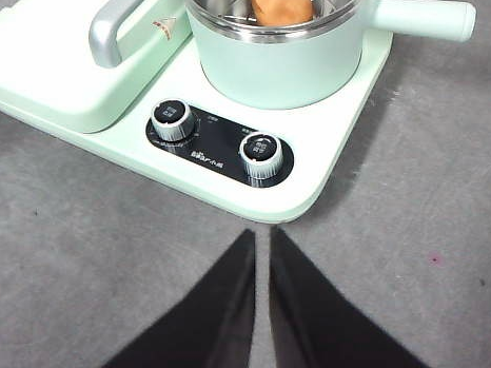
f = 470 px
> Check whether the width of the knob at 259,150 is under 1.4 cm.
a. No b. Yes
a
